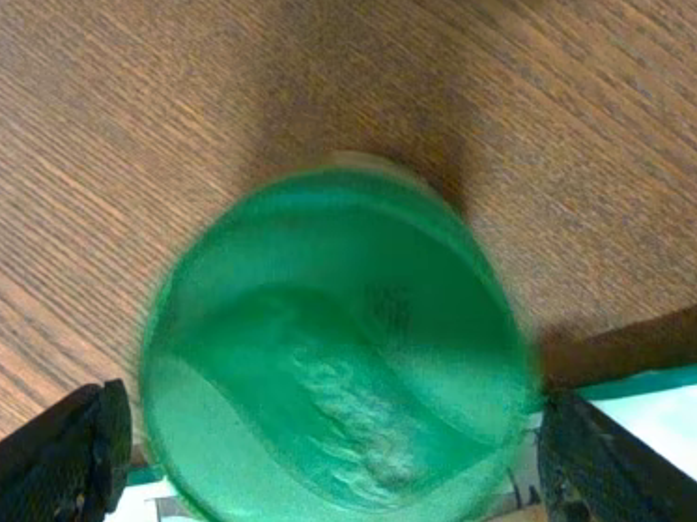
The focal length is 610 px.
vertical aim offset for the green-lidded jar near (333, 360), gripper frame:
up: 0.8 centimeters
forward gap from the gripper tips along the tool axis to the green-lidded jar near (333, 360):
0.5 centimeters
